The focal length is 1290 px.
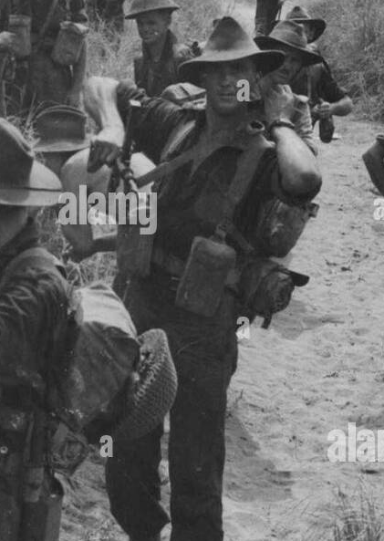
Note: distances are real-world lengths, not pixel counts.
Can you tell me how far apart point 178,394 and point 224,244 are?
60 cm

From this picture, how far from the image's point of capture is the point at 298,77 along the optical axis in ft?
29.4

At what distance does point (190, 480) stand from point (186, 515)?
139 millimetres

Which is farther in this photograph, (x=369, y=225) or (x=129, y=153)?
(x=369, y=225)

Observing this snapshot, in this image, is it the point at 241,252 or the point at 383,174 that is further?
the point at 383,174

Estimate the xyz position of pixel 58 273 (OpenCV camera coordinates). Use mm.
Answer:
(-370, 8, 3560)

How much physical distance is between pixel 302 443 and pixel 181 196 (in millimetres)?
2569

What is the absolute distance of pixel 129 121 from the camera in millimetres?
5334

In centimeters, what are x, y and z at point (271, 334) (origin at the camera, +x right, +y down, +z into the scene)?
(54, 44, 891)

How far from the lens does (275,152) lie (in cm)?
481

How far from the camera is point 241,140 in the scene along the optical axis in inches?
191

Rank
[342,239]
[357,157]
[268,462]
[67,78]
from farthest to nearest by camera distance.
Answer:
[357,157] > [342,239] > [67,78] > [268,462]

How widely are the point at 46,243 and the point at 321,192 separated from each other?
6.14 metres

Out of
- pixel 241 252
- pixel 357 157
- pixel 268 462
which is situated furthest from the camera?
pixel 357 157

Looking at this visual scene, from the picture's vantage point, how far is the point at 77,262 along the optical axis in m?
6.00

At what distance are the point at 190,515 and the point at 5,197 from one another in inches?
73.3

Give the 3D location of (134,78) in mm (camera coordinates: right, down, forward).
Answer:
(-389, -1297, 8679)

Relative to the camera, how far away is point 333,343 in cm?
887

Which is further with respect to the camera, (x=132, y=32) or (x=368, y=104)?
(x=368, y=104)

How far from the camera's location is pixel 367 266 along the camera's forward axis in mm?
10680

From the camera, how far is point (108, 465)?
16.8 ft

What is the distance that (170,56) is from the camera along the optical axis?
7932 mm

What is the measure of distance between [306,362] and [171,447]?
11.7ft
